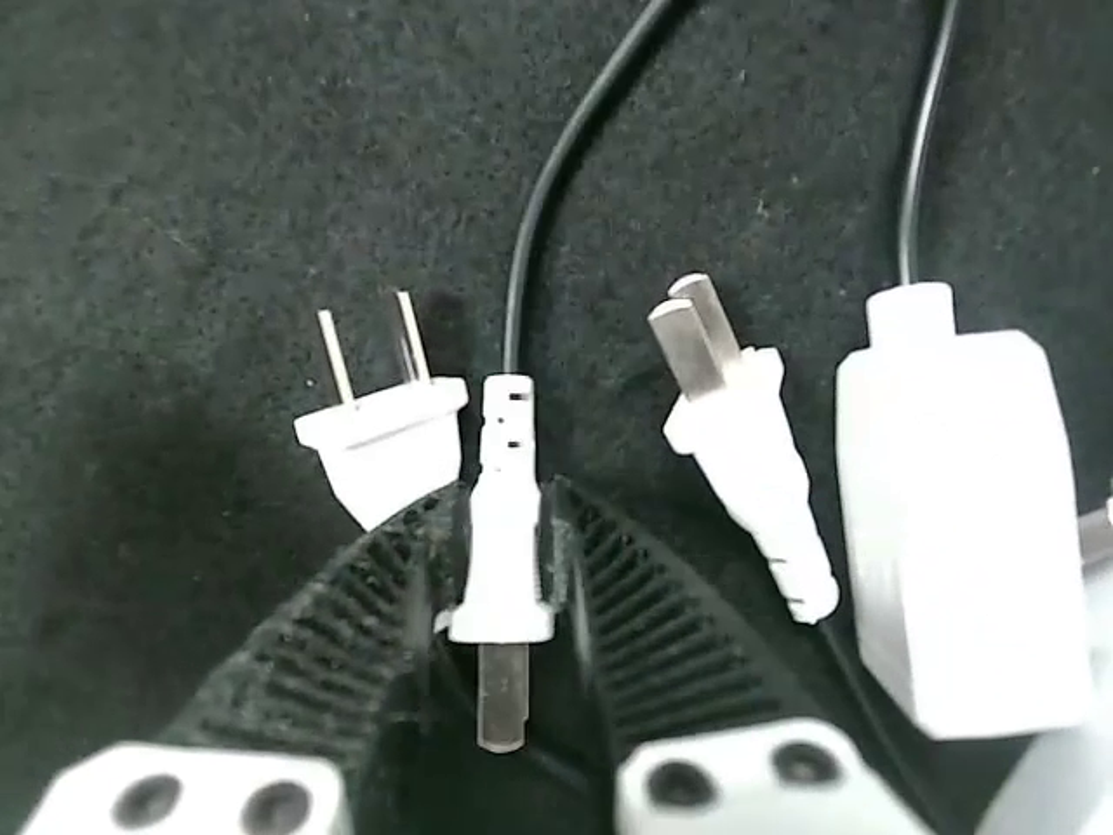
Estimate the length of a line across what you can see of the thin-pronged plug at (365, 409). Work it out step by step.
True size ≈ 2.1 cm
Endpoints: (308, 446), (427, 370)
Size in the image = √((427 - 308)² + (446 - 370)²) = 141 px
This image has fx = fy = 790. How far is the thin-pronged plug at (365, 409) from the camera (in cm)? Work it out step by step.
Depth = focal length · true size / size in the image = 790 · 2.1 / 141 = 11.8 cm
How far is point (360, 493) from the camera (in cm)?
12.0
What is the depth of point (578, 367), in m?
0.127
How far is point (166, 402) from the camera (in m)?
0.134
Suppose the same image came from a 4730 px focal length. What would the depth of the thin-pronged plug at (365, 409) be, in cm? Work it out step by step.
Depth = focal length · true size / size in the image = 4730 · 2.1 / 141 = 70.4 cm
